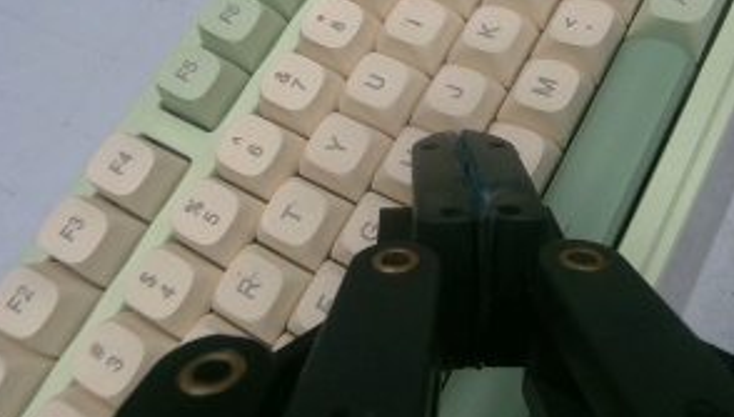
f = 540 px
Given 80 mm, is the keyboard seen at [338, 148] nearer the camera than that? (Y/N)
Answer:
N
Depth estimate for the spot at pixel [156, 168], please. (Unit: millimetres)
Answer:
Approximately 161 mm
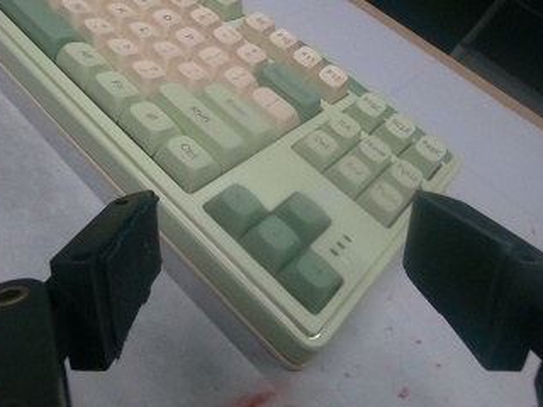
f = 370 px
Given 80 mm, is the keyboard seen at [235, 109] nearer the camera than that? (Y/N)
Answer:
N
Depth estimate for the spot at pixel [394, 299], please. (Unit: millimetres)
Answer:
Approximately 175 mm
